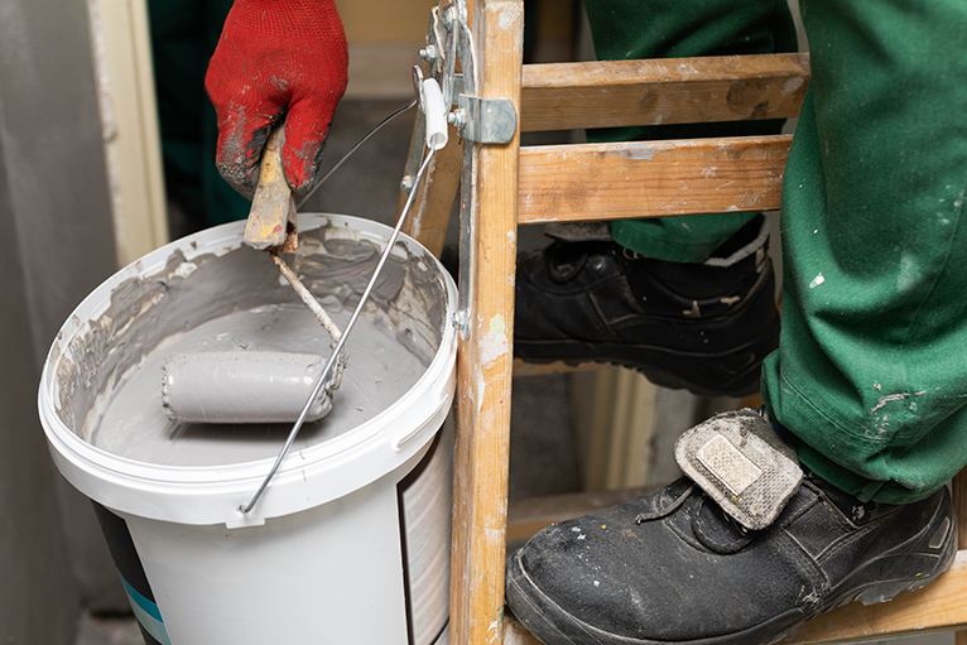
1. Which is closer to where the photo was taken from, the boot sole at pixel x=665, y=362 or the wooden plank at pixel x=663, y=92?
Should be the wooden plank.
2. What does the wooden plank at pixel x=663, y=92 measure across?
1.9 inches or so.
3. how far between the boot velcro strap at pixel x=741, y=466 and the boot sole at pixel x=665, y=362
Close to 11.1 inches.
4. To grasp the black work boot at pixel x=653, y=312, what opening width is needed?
That'd be about 4.1 inches.
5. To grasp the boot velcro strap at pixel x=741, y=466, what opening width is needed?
roughly 2.5 inches
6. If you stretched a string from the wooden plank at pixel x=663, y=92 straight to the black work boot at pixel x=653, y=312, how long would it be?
The distance is about 8.5 inches.
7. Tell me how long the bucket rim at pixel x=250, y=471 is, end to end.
I make the bucket rim at pixel x=250, y=471 about 11.1 inches.
